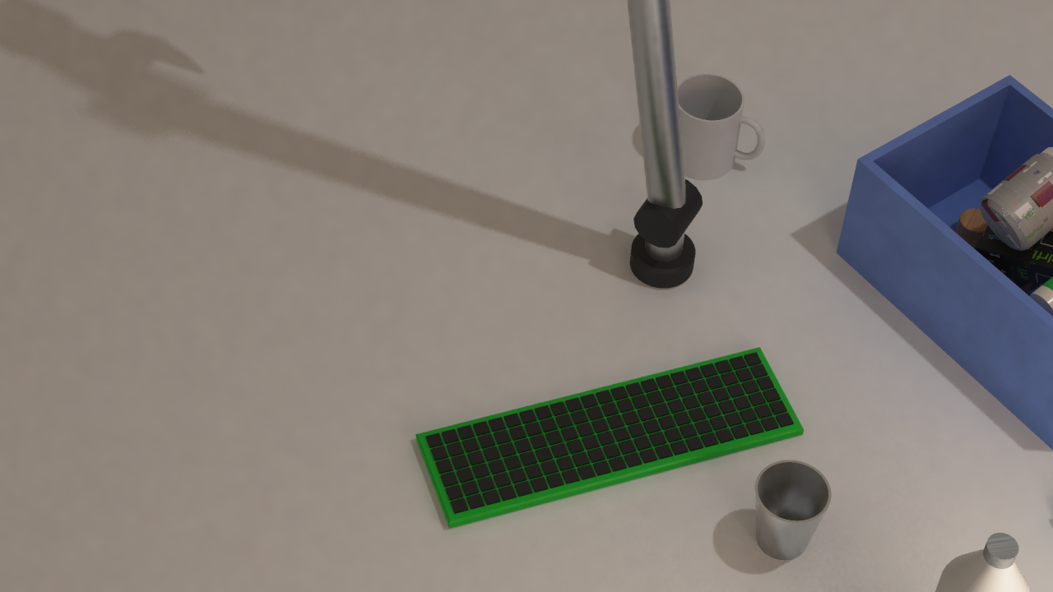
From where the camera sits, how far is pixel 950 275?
2.303 metres

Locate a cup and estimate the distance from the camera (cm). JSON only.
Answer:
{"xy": [790, 502], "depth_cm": 219.5}

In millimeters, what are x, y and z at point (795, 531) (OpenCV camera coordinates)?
(292, 256, 2119)

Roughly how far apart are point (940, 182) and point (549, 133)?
0.514 m

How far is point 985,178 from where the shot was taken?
8.424 ft

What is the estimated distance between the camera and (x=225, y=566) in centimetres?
215.2

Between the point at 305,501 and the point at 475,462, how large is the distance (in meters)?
0.197

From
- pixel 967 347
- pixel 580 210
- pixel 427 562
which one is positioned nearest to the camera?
pixel 427 562

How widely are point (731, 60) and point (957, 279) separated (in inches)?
22.10

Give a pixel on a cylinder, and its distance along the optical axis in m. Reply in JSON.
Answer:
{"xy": [971, 226], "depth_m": 2.471}

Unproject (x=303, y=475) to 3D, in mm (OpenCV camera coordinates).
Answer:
(-254, 205, 2234)

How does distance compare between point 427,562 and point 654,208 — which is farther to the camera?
point 654,208

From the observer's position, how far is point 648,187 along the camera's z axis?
2.339 meters

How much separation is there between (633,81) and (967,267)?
23.79 inches

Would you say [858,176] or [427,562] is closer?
[427,562]

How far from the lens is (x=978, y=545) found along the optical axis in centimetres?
220.1

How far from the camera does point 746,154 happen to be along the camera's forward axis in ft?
8.354

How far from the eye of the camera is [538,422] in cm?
227.6

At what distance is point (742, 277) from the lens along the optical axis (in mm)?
2450
